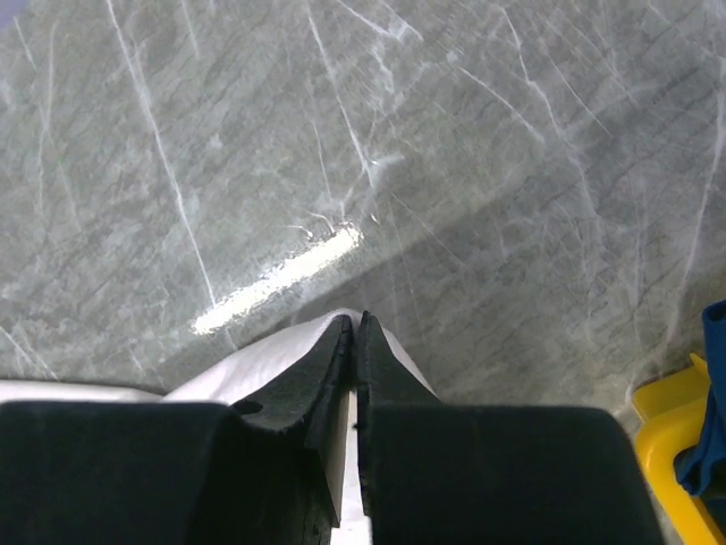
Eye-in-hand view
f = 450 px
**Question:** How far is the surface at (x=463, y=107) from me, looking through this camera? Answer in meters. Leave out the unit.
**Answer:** 0.231

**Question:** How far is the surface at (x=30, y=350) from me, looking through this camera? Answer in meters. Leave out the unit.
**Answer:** 0.319

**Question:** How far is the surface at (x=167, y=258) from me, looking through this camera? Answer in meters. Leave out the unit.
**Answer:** 0.282

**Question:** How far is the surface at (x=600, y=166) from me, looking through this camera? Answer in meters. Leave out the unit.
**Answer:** 0.224

